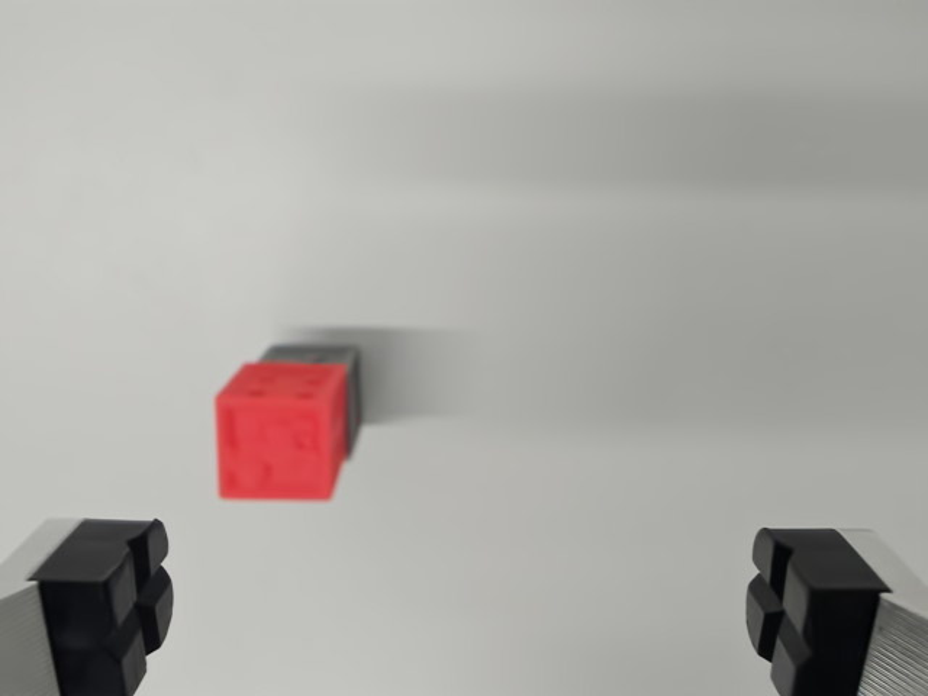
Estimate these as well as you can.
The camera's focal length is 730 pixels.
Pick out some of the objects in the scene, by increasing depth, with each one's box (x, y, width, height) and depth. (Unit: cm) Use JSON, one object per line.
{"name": "red cube", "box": [216, 362, 132, 137], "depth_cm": 35.6}
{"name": "dark gray block", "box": [261, 344, 103, 111], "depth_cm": 43.8}

